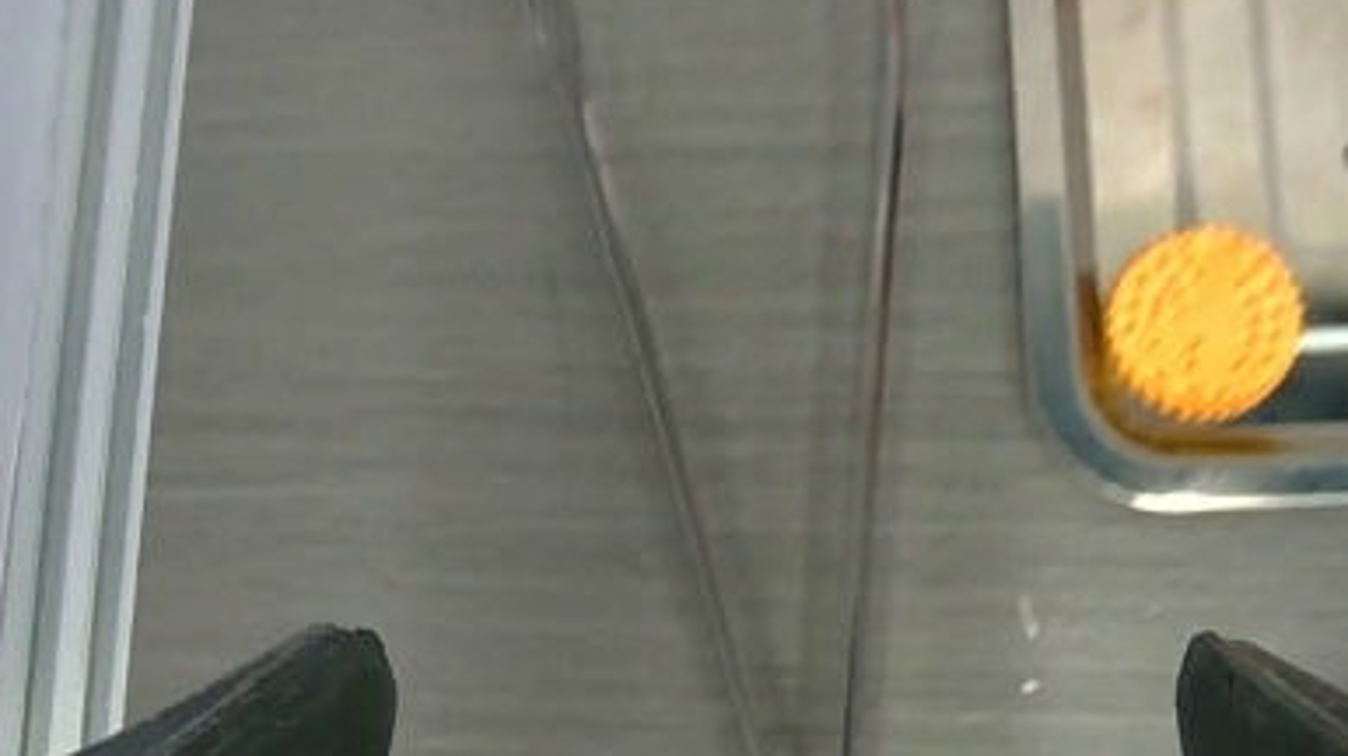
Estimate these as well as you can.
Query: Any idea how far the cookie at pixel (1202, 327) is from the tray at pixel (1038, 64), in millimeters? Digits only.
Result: 83
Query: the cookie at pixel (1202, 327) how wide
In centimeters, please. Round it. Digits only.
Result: 5
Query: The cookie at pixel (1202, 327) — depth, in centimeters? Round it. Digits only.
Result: 34
